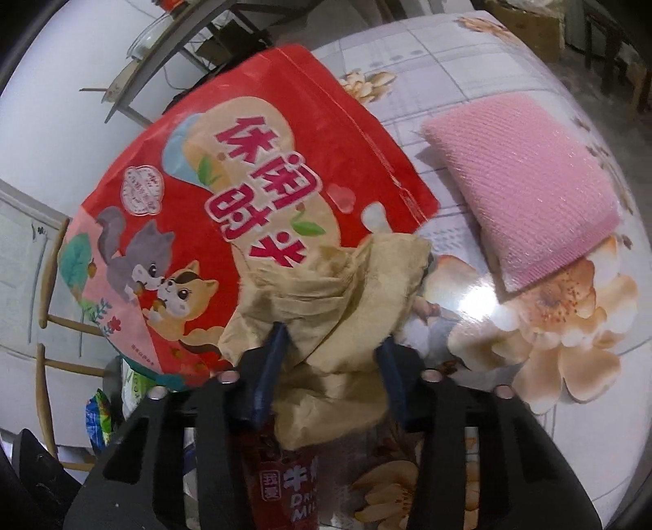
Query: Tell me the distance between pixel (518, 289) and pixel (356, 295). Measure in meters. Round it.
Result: 0.08 meters.
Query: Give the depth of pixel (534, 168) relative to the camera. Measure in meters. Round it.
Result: 0.10 meters.
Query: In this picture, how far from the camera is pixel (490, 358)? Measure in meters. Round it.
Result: 0.09 meters.
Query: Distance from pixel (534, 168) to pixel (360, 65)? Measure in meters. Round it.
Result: 0.21 meters.
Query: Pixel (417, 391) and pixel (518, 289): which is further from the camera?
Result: Pixel (518, 289).
